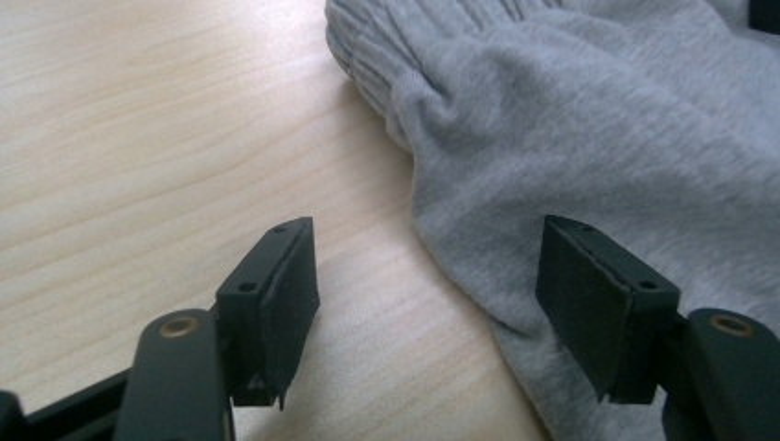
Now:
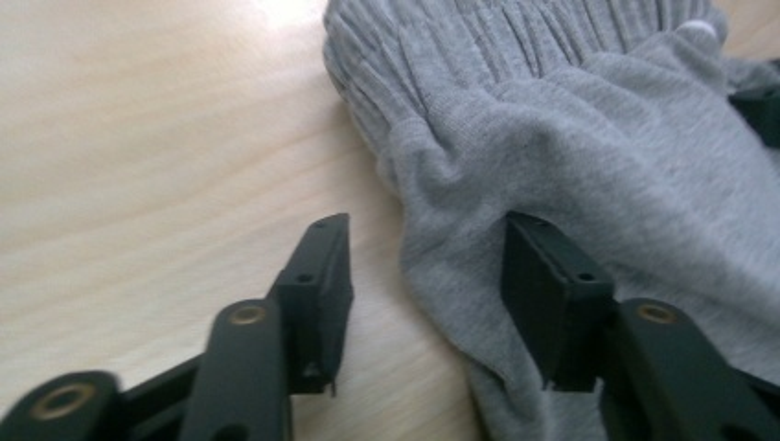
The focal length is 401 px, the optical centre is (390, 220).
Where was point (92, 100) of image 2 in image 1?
[132, 98]
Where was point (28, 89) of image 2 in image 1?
[79, 94]
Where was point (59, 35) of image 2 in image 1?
[102, 49]
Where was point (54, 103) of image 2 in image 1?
[101, 104]
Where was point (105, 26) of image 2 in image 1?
[139, 37]
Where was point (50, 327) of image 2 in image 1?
[110, 285]
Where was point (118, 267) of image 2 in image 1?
[164, 233]
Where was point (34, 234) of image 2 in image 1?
[91, 210]
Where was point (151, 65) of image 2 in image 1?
[180, 65]
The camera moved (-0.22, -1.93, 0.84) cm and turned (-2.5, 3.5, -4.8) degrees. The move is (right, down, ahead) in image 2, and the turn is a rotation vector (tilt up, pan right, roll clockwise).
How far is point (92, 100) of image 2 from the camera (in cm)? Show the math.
In image 1: (132, 98)
Lens distortion: small
With the camera's turn undone = (132, 98) rotated by (2.5, -3.5, 4.8) degrees = (104, 49)
Shift in y = 49 - 100 = -51 px
Pixels from centre = 49 - 220 = -171 px
Depth = (focal length · move down - pixels from centre · move ahead) / shift = (401 · (-1.93) - (-171) · 0.84) / (-51) = (-773.93 - (-143.64)) / (-51) = -630.29 / (-51) = 12.4 cm
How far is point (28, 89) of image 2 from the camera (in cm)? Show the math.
In image 1: (79, 94)
Lens distortion: small
With the camera's turn undone = (79, 94) rotated by (2.5, -3.5, 4.8) degrees = (45, 39)
Shift in y = 39 - 89 = -50 px
Pixels from centre = 39 - 220 = -181 px
Depth = (focal length · move down - pixels from centre · move ahead) / shift = (401 · (-1.93) - (-181) · 0.84) / (-50) = (-773.93 - (-152.04)) / (-50) = -621.89 / (-50) = 12.4 cm
